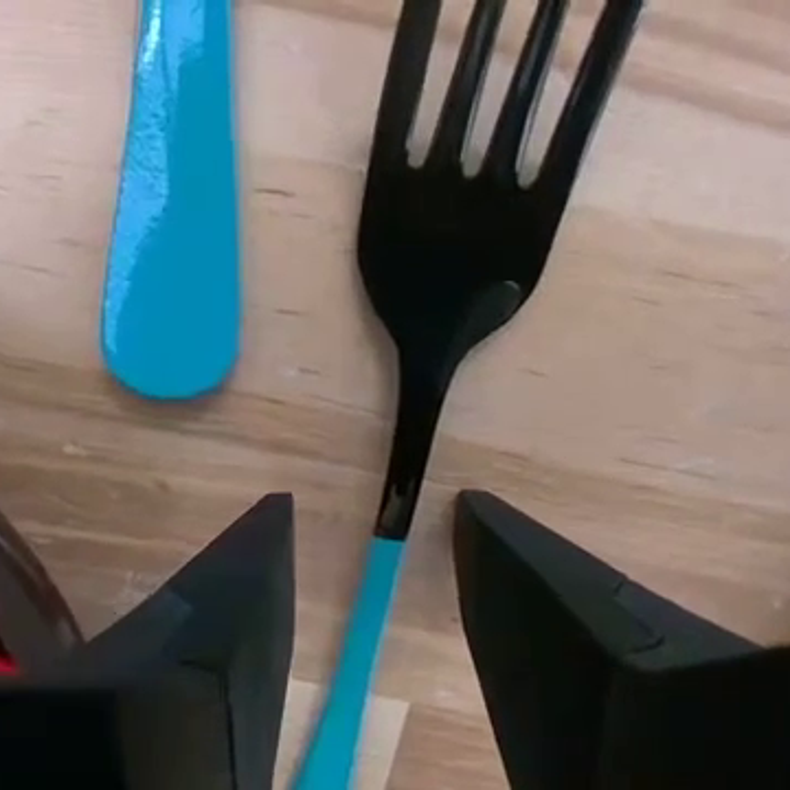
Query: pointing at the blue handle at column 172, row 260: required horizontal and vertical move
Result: Jog 0.028 m left and 0.039 m up.
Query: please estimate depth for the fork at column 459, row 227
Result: Around 0.092 m.
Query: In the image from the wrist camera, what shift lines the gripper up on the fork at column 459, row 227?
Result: 0.010 m right and 0.044 m up.
